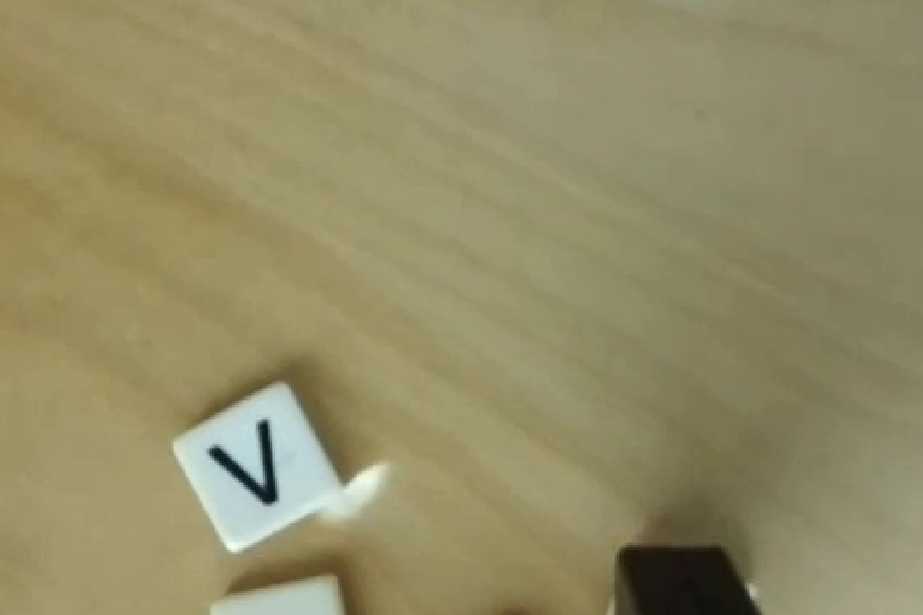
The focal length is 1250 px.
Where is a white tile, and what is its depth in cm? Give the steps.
Pixel: (253, 455)
Endpoints: (200, 499), (316, 437)
Apparent size = sqrt((316 - 200)^2 + (499 - 437)^2) = 132 px
True size: about 1.9 cm
Distance = focal length * true size / apparent size = 1250 * 1.9 / 132 = 18.0 cm
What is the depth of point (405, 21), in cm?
17.9
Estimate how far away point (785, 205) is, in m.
0.178
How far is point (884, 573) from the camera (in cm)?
17.9
